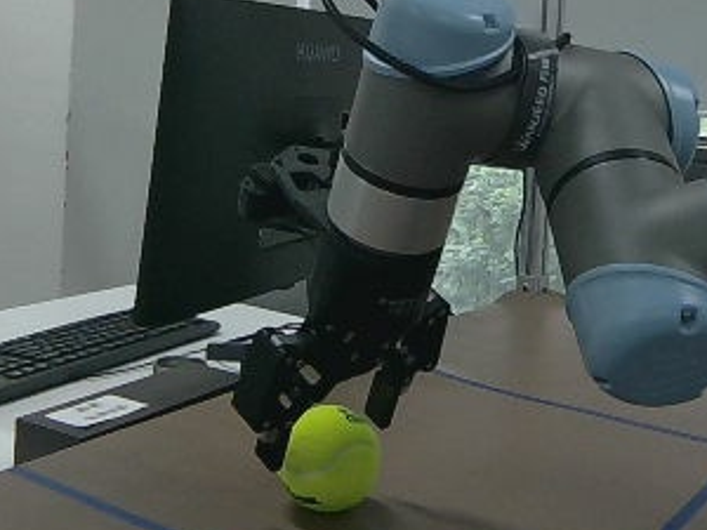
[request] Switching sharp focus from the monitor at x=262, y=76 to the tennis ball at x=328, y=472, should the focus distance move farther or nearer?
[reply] nearer
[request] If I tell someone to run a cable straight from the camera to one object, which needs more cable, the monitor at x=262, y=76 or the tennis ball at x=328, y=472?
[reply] the monitor
